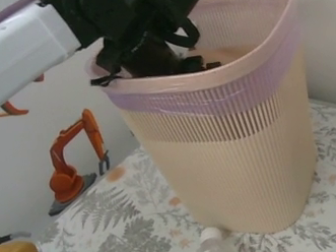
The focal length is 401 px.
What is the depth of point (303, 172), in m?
0.577
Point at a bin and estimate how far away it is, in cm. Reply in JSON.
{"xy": [225, 137], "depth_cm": 46.0}
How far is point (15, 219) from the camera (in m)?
0.780
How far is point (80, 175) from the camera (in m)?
0.864
